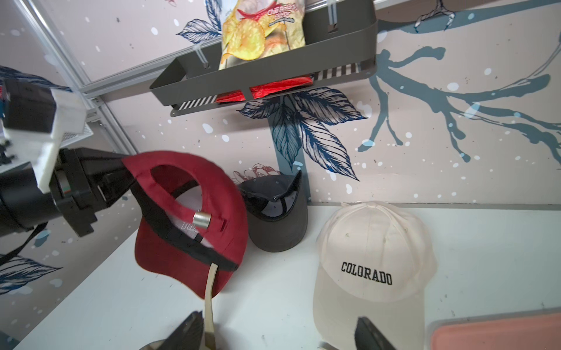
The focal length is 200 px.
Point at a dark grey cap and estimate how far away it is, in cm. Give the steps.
Pixel: (279, 224)
Opposite edges: (268, 175), (284, 251)
Apparent size = √((284 − 268)² + (251 − 175)²) = 78 px
Real size ≈ 20.9 cm
Depth = focal length × real size ÷ apparent size = 200 × 20.9 ÷ 78 = 53.6 cm
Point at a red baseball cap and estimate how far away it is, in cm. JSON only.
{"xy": [224, 193], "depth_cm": 28.6}
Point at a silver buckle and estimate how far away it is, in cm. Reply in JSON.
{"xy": [202, 219], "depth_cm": 26.8}
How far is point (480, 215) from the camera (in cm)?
42.1
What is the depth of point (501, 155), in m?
0.424
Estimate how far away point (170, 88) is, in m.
0.356
